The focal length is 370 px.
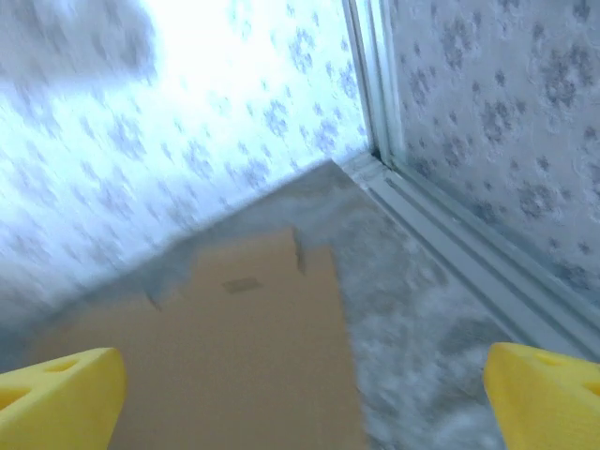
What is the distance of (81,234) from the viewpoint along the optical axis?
46.6 cm

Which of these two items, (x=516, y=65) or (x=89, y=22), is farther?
(x=89, y=22)

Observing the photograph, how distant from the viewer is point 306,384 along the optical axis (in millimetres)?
335

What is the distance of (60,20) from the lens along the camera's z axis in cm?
33.8

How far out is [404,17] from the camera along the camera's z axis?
0.40 meters

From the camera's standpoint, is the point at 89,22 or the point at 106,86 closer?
the point at 89,22

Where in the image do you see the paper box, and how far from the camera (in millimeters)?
(225, 347), 386 millimeters

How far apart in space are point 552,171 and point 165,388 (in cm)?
42.5

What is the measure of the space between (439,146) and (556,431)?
43.9 cm

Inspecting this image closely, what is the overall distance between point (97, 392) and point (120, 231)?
0.45 metres

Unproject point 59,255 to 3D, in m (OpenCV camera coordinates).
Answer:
(-0.313, 0.039, 0.470)

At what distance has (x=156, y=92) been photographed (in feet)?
1.33

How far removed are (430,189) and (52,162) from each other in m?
0.46

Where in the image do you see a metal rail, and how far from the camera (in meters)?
[469, 244], 0.411 meters

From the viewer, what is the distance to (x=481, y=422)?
277mm

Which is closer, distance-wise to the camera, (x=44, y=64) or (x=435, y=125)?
(x=44, y=64)

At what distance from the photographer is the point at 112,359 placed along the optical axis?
3.52 inches

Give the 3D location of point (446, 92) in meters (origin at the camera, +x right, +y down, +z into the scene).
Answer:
(0.159, -0.146, 0.399)

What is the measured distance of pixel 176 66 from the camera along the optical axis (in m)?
0.40
